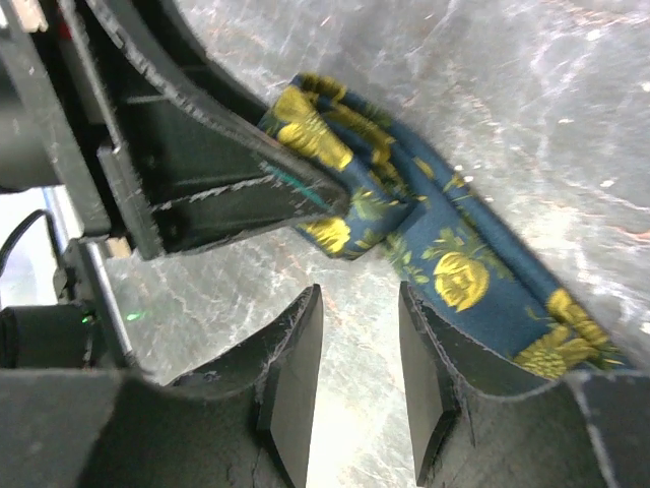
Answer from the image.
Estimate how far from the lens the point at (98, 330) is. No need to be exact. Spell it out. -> Three hundred ninety-six millimetres
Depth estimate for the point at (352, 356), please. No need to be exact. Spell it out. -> Two hundred twenty-seven millimetres
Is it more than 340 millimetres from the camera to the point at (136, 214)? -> No
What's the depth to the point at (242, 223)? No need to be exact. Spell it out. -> One hundred ninety millimetres
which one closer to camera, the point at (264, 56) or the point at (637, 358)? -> The point at (637, 358)
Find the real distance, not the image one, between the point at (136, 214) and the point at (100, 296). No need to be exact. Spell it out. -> Two hundred ninety millimetres
